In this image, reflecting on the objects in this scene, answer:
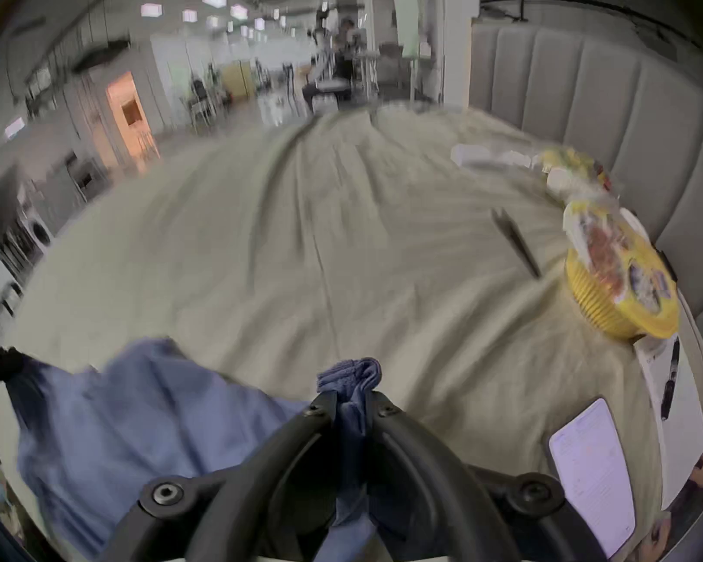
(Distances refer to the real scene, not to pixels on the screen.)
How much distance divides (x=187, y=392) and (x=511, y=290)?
29.7 centimetres

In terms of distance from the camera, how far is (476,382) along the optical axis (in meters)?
0.158

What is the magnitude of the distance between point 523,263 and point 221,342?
0.313 m

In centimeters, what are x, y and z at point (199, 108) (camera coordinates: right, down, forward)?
(-327.5, -378.2, 380.8)

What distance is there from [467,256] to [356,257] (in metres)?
0.114

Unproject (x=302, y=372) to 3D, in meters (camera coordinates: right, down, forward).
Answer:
(-0.038, 0.070, 0.177)

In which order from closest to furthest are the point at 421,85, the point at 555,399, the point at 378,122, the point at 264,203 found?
the point at 555,399 → the point at 264,203 → the point at 378,122 → the point at 421,85

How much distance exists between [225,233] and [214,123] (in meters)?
5.343

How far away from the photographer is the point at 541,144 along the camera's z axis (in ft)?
1.409

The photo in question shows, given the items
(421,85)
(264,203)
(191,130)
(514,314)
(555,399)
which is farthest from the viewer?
(191,130)

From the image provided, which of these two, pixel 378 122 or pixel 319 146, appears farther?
pixel 378 122

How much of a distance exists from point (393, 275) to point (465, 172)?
0.248m

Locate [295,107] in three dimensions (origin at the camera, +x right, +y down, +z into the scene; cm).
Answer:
(-91.6, -285.4, 333.7)

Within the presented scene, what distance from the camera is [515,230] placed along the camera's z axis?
254 mm

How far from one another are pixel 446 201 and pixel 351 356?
231mm

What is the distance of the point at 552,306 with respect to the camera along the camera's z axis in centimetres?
18.7

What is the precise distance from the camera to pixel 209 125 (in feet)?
12.446

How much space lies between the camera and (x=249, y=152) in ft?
1.622

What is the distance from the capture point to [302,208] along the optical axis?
1.014 feet

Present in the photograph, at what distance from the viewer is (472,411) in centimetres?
14.5

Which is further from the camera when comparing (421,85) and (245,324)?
(421,85)

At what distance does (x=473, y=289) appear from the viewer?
209 mm

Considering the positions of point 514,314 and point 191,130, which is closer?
point 514,314
